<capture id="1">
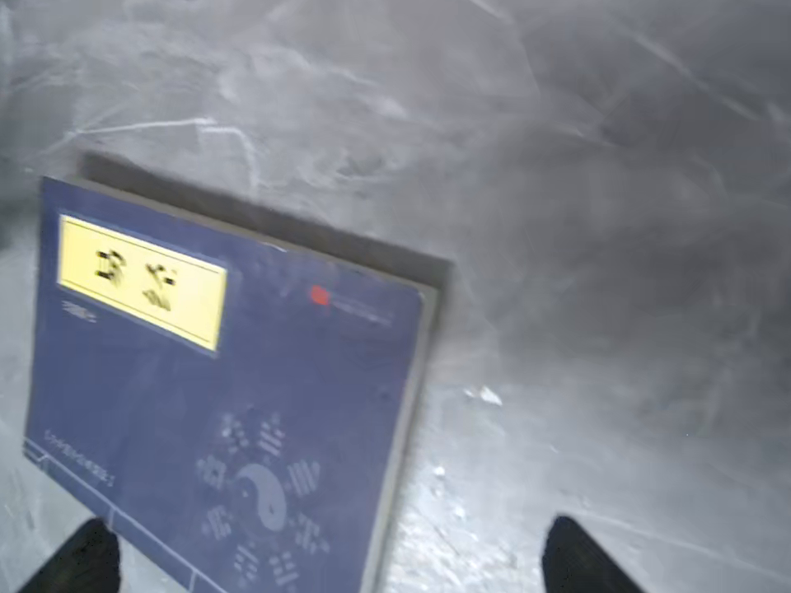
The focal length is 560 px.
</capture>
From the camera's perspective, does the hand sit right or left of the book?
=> right
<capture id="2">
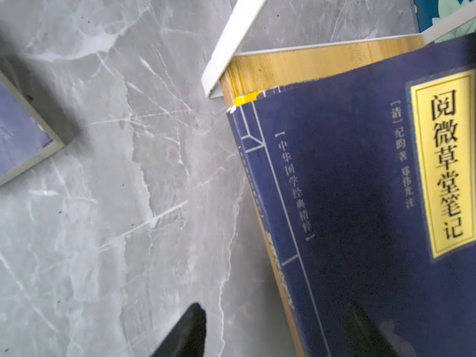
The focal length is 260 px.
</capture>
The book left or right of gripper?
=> right
